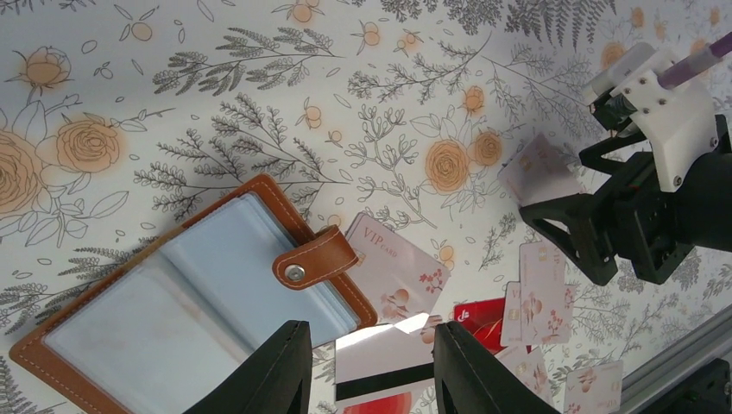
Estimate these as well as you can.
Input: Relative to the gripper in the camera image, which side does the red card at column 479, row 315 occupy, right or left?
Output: right
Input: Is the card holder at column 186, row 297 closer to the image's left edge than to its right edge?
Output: yes
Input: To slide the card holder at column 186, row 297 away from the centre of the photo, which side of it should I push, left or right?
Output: right
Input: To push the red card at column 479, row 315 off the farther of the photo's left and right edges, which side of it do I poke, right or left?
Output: right
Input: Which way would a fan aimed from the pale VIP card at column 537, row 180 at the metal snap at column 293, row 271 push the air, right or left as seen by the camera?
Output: left
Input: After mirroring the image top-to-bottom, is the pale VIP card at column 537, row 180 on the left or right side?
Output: right
